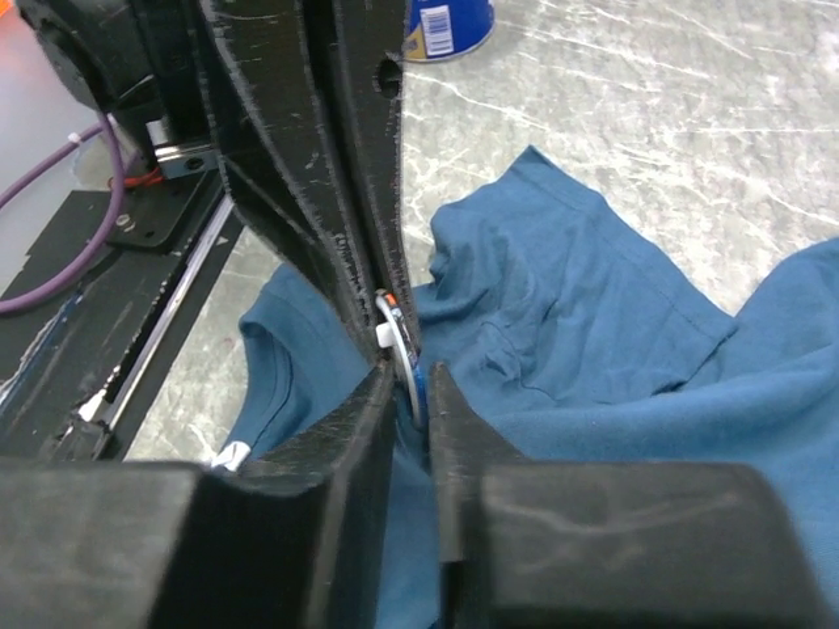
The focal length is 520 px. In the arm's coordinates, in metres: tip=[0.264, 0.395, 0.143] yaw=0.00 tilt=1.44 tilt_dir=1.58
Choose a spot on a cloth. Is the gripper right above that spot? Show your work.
Cloth: pixel (572, 334)
Going straight down, the gripper lands at: (413, 380)
Gap right in the image ~ 0.071 m
Gap up in the image ~ 0.079 m
Image right, in the arm's axes = (cos(yaw), sin(yaw)) = (cos(0.00), sin(0.00)) = (1.000, 0.000)
Image up, in the arm's axes = (-sin(yaw), cos(yaw)) = (0.000, 1.000)
Move = gap right * image right + gap up * image up = 0.071 * (1.000, 0.000) + 0.079 * (0.000, 1.000) = (0.071, 0.079) m
Target = tip + move = (0.264, 0.395) + (0.071, 0.079) = (0.335, 0.474) m
Distance to move = sqrt(0.071**2 + 0.079**2) = 0.106 m
Lined up (within 0.02 m)? 0.106 >= 0.02, so no
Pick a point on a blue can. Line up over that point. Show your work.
Blue can: pixel (447, 29)
Going straight down, the gripper lands at: (413, 380)
Gap right in the image ~ 0.008 m
Gap up in the image ~ 0.356 m
Image right, in the arm's axes = (cos(yaw), sin(yaw)) = (cos(0.00), sin(0.00)) = (1.000, 0.000)
Image up, in the arm's axes = (-sin(yaw), cos(yaw)) = (0.000, 1.000)
Move = gap right * image right + gap up * image up = 0.008 * (1.000, 0.000) + 0.356 * (0.000, 1.000) = (0.008, 0.356) m
Target = tip + move = (0.264, 0.395) + (0.008, 0.356) = (0.272, 0.751) m
Distance to move = sqrt(0.008**2 + 0.356**2) = 0.356 m
Lined up before the move (within 0.02 m)? 0.356 >= 0.02, so no
